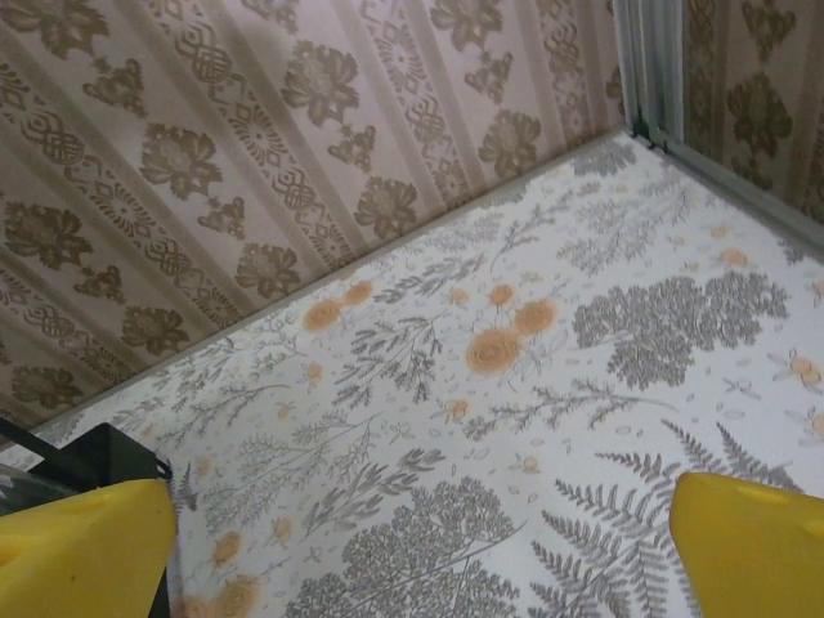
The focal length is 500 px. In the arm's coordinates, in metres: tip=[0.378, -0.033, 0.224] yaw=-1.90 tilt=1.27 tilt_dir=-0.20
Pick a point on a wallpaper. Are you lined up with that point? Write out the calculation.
Wallpaper: at (207, 153)
Where the gripper would land if lowered vertically: below the picture
Gap right in the picture: about -0.211 m
Gap up in the picture: about 0.372 m
Picture right, in the arm's axes = (cos(yaw), sin(yaw)) = (cos(-1.90), sin(-1.90)) = (-0.323, -0.946)
Picture up, in the arm's axes = (-sin(yaw), cos(yaw)) = (0.946, -0.323)
Move = gap right * picture right + gap up * picture up = -0.211 * (-0.323, -0.946) + 0.372 * (0.946, -0.323) = (0.420, 0.079) m
Goal = tip + move = (0.378, -0.033) + (0.420, 0.079) = (0.798, 0.046) m
Distance to move = sqrt(0.420^2 + 0.079^2) = 0.427 m
Lined up (within 0.02 m)? 0.427 >= 0.02, so no
